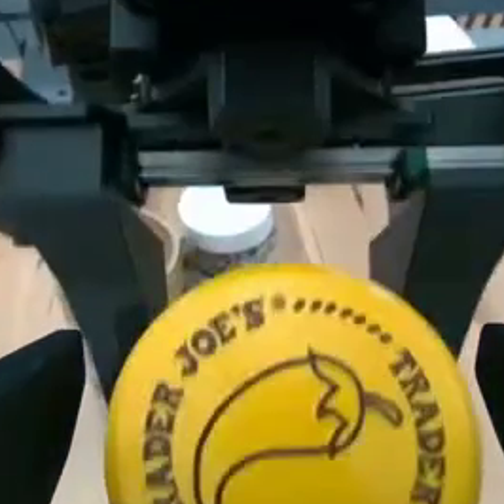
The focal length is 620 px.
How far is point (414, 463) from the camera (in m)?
0.073
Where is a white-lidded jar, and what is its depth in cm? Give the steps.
Position in the image: (226, 228)
Opposite edges: (184, 238), (273, 230)
Size in the image = √((273 − 184)² + (238 − 230)²) = 89 px
Physical size ≈ 4.2 cm
Distance from the camera = focal length × physical size / size in the image = 620 × 4.2 / 89 = 29.3 cm
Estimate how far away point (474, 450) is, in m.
0.075
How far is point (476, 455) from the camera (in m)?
0.075
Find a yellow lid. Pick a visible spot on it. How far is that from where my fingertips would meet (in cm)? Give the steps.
Where the fingertips would meet: pixel (291, 354), depth ≈ 11.0 cm
Yellow lid: pixel (294, 431), depth ≈ 7.4 cm
Ahead = object depth − fingertip depth = 7.4 − 11.0 = -3.6 cm
Right of the fingertips ≈ -0.3 cm
Down from the fingertips ≈ 0.3 cm
Straight-line distance = √(ahead² + right² + down²) = √((-3.6)² + (-0.3)² + 0.3²) = 3.6 cm
